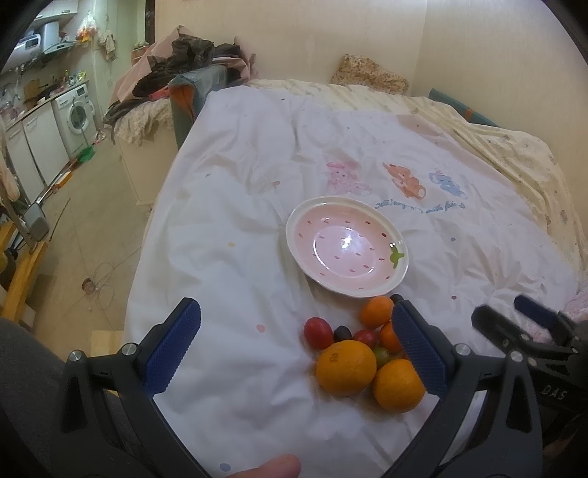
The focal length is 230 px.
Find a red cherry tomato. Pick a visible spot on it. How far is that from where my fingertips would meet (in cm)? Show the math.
Where the fingertips would meet: pixel (294, 294), depth ≈ 13.1 cm
Red cherry tomato: pixel (317, 332), depth ≈ 23.2 cm
Forward = object depth − fingertip depth = 23.2 − 13.1 = 10.1 cm
Right of the fingertips ≈ 2.5 cm
Down from the fingertips ≈ 7.1 cm
Distance = √(forward² + right² + down²) = √(10.1² + 2.5² + 7.1²) = 12.6 cm
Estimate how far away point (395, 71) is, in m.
1.351
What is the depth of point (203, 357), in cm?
19.5
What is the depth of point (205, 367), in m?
0.188
